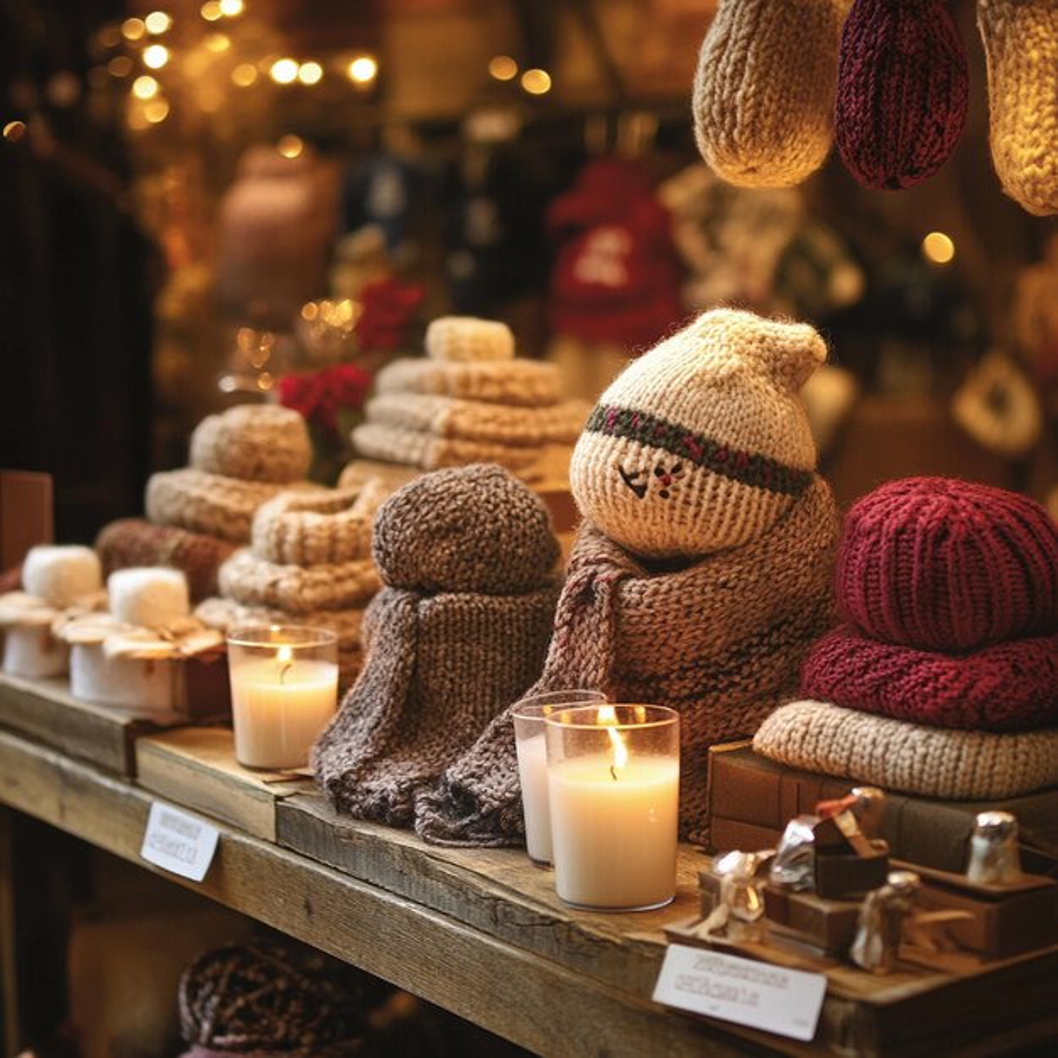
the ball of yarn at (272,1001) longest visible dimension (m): 0.11
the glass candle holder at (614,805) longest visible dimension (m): 0.09
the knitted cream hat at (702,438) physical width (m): 0.14
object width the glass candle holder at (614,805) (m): 0.06
